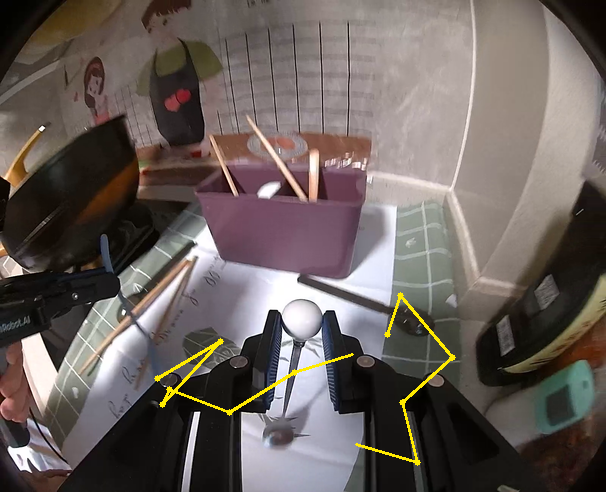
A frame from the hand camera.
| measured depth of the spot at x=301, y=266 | 10.8 in |
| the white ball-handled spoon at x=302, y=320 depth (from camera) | 4.4 in |
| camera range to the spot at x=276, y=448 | 5.7 in |
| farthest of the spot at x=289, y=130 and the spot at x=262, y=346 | The spot at x=289, y=130 |
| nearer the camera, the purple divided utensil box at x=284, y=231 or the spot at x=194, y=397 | The spot at x=194, y=397 |
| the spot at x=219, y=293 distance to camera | 10.7 in |
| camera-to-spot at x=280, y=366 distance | 8.1 in |
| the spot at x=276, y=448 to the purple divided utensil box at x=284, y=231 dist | 8.3 in |
